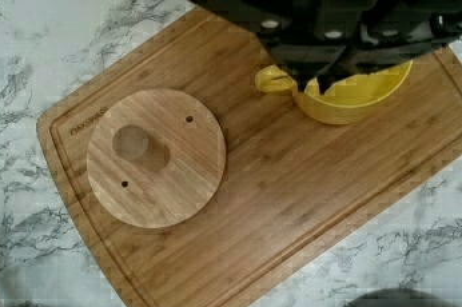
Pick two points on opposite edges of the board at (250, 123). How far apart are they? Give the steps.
Physical size ~ 30.1 cm
Endpoints: (178, 20), (334, 243)
Size in pixels = sqrt((334 - 178)**2 + (243 - 20)**2) = 272 px
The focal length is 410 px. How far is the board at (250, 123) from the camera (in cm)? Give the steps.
Distance = focal length * physical size / size in pixels = 410 * 30.1 / 272 = 45.4 cm
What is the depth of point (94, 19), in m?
0.495
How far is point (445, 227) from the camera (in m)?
0.413
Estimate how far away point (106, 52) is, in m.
0.484
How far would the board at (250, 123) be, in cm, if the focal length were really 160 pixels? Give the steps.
Distance = focal length * physical size / size in pixels = 160 * 30.1 / 272 = 17.7 cm
